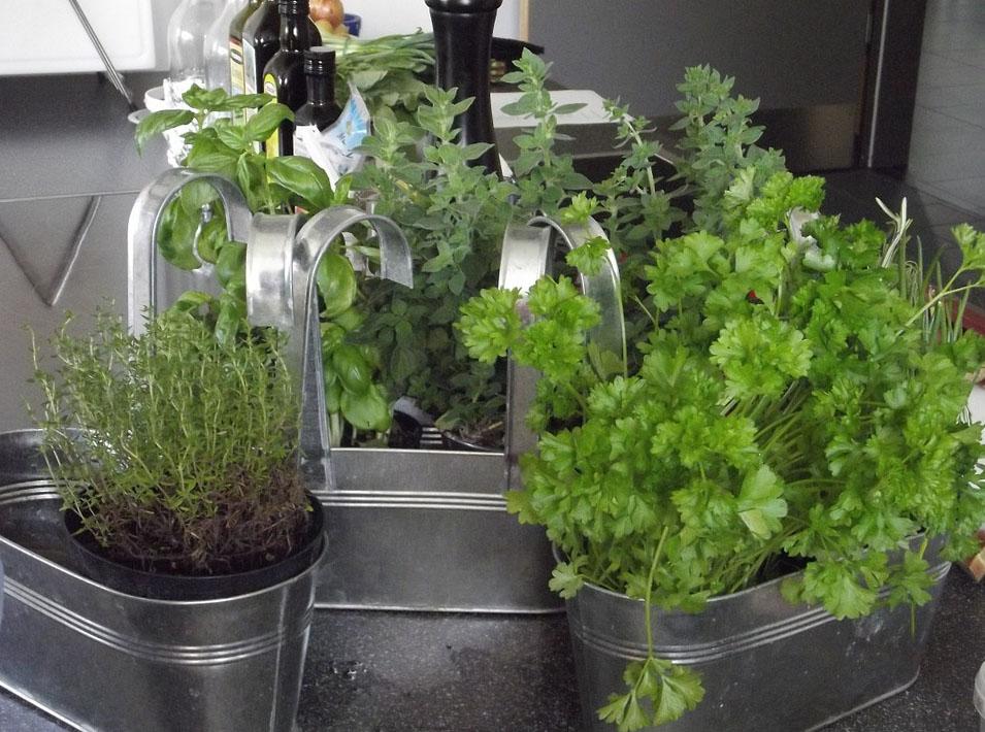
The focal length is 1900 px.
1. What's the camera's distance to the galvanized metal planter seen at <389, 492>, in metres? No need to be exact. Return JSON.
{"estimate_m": 1.19}
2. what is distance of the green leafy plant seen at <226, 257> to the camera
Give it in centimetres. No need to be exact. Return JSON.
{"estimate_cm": 121}
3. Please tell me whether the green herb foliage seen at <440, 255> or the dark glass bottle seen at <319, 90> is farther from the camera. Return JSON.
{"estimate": "dark glass bottle"}
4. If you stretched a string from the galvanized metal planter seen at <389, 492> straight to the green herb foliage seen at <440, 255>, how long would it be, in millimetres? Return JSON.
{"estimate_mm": 154}
